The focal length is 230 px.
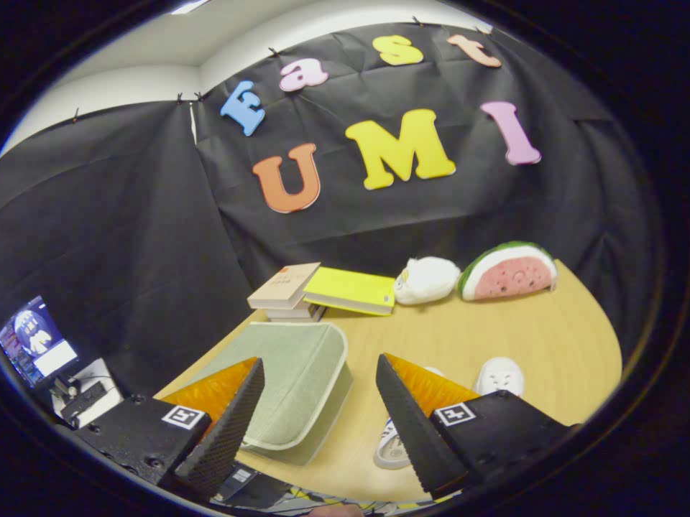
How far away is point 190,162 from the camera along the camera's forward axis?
89.4 cm

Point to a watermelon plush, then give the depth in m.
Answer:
(509, 271), 0.485 m

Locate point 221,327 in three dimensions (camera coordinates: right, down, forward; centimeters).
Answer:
(-58.6, 38.5, 95.6)

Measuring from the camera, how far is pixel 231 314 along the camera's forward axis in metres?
1.020

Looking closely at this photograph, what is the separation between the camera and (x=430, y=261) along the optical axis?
2.066ft

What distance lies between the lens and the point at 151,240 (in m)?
0.722

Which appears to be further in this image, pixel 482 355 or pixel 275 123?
pixel 275 123

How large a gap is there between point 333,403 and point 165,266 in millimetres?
911

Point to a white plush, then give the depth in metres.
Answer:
(427, 281), 0.590 metres

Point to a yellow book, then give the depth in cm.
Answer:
(351, 290), 65.7 cm

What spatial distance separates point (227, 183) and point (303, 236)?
19.45 inches

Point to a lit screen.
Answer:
(34, 339)

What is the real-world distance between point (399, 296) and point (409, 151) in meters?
0.576

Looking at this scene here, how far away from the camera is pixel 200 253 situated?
3.043 feet

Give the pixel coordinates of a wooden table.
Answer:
[522,337]

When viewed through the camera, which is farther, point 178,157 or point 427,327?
point 178,157

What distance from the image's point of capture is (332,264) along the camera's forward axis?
3.264 feet

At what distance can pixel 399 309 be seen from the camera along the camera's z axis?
65.0 centimetres

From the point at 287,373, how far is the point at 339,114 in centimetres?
94.1

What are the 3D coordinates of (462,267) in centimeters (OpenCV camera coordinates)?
(46.0, 3.7, 82.1)

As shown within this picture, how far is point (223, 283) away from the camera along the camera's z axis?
1.014 meters

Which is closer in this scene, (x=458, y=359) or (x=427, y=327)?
(x=458, y=359)
